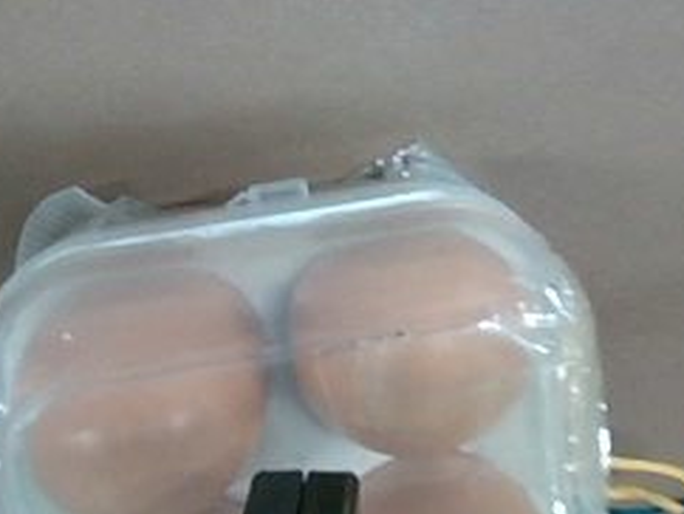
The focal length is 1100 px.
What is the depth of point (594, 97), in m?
0.23
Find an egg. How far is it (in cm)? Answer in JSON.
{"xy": [411, 365], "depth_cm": 17.4}
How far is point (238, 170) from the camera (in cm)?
22.5
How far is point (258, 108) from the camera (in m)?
0.22
